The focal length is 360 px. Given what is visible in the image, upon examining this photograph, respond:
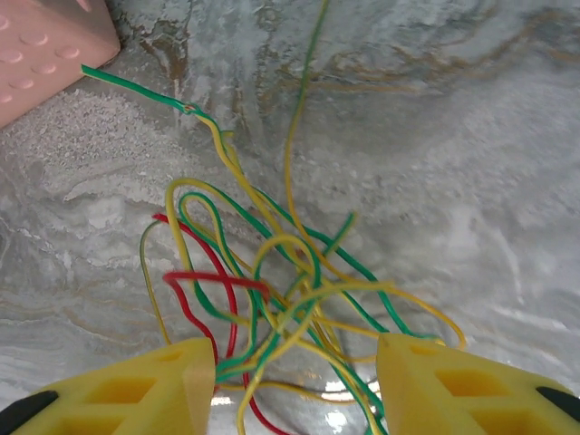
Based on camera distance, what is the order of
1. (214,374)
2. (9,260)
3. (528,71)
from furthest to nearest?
(9,260)
(528,71)
(214,374)

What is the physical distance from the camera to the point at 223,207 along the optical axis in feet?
0.54

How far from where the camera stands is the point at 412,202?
0.14m

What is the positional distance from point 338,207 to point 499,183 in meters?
0.06

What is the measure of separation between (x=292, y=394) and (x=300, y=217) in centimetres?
8.2

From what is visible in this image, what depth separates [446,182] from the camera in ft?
0.46

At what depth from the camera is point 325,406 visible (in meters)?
0.16

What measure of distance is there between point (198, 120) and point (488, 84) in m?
0.12

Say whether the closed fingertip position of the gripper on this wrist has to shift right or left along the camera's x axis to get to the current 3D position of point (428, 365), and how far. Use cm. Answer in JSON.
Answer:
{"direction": "right", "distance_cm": 2.7}

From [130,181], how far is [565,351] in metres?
0.20

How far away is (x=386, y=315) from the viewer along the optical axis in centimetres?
15.0

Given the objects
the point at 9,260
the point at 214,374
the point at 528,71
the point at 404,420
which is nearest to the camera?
the point at 404,420

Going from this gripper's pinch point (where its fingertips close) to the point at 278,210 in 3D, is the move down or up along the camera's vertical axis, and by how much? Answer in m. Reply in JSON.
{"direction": "up", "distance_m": 0.039}

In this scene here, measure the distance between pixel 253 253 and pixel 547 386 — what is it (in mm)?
119

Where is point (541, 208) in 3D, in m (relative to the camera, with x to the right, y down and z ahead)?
(0.094, -0.003, 0.132)

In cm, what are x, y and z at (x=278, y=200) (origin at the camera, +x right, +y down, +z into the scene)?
(-0.6, -0.8, 15.8)

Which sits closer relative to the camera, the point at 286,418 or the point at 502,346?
the point at 502,346

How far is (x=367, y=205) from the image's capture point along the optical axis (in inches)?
5.85

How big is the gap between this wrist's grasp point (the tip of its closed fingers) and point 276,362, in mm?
78

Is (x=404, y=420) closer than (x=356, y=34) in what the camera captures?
Yes

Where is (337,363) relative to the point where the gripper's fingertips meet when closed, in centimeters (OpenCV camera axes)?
(1.8, 2.3, 4.9)

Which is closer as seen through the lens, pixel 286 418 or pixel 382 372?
pixel 382 372

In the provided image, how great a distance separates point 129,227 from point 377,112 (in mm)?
132

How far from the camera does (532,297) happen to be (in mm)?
135

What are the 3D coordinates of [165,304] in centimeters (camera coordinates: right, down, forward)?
(-6.3, 4.3, 17.7)

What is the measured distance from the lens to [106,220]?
0.18m

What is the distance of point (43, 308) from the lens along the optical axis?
198 millimetres
